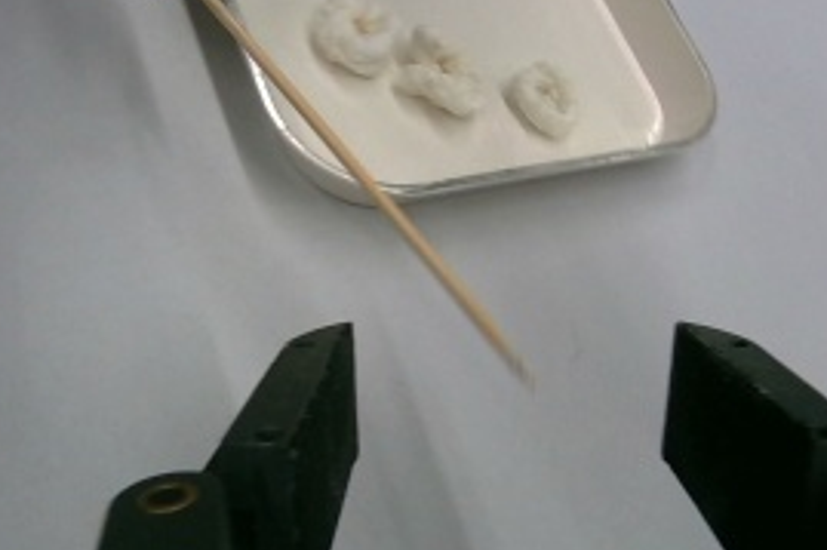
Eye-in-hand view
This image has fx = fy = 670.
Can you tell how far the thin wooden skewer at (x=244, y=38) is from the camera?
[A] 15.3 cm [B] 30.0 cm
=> A
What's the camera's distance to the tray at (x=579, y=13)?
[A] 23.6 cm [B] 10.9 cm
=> A
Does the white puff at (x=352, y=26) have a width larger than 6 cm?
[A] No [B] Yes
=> A
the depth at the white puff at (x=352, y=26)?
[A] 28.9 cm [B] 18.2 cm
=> B
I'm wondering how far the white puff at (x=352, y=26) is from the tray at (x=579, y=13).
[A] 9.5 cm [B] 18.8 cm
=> A
